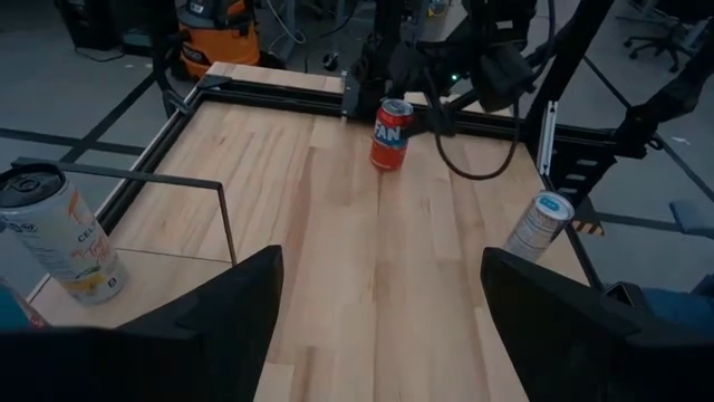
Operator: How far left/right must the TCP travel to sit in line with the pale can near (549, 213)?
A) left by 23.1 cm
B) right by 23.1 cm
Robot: B)
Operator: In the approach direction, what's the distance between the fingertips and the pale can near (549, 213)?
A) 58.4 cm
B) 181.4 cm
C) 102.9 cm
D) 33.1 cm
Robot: D)
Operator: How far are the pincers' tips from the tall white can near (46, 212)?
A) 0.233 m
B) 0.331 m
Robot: B)
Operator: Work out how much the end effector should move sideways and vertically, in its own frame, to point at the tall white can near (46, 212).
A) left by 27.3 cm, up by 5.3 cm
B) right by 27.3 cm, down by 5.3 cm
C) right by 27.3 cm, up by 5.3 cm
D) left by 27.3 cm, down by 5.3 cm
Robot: D)
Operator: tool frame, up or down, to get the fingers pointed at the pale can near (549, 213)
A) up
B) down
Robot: B)
